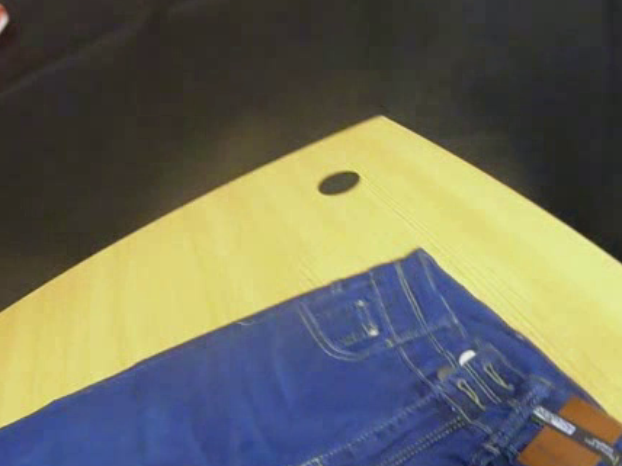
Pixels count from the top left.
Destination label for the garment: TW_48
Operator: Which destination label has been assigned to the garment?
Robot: TW_48
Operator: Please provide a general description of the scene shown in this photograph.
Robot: A pair of blue denim jeans lies on a light wooden table, with a brown tag visible near the waistband. The table has a dark oval hole in its surface, and the area beyond its edges is very dark.
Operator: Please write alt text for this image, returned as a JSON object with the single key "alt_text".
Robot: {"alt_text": "Blue denim jeans with a brown tag lying on a light wooden table against a dark background"}
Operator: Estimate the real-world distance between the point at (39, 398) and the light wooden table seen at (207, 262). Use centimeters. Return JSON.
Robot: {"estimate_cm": 26.5}
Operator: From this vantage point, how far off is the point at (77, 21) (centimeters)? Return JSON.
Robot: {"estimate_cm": 42.5}
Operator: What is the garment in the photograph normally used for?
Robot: It is normally worn to cover the legs and lower body.
